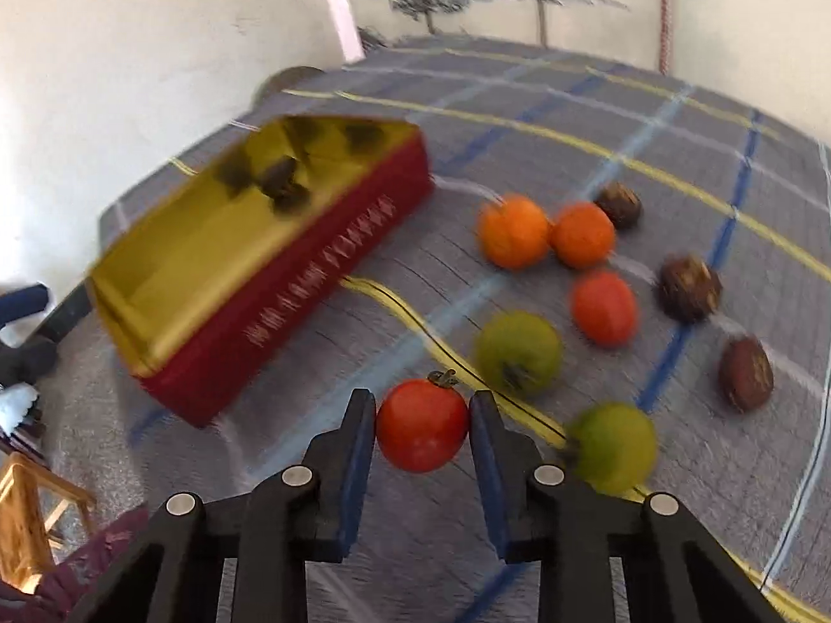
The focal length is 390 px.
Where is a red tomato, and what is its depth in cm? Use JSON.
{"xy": [422, 424], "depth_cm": 10.9}
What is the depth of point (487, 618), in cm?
10.6
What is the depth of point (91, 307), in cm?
137.9
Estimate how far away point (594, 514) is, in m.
0.062
